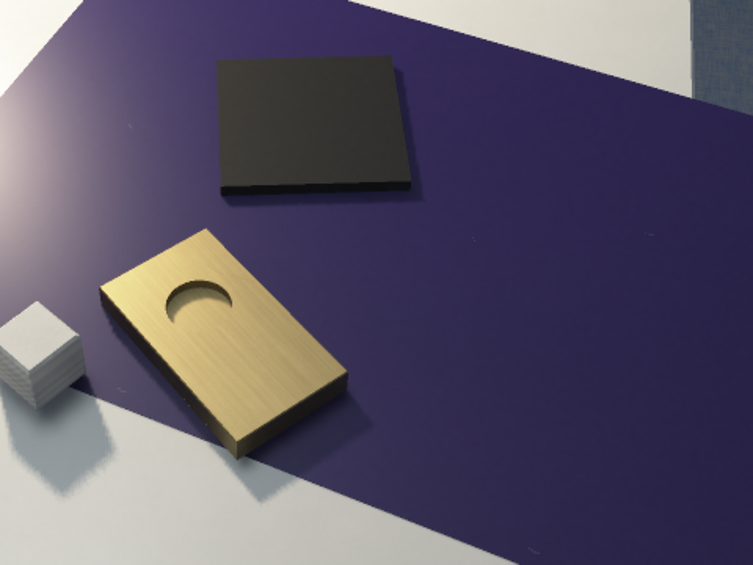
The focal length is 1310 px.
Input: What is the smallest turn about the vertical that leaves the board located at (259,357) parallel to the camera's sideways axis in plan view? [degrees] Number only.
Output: 49
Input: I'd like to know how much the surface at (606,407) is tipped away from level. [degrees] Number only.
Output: 0
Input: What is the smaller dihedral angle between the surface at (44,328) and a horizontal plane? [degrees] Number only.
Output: 0
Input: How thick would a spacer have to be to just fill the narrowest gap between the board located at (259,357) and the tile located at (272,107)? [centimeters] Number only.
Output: 3.0
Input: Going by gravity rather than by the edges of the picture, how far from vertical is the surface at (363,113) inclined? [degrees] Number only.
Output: 90
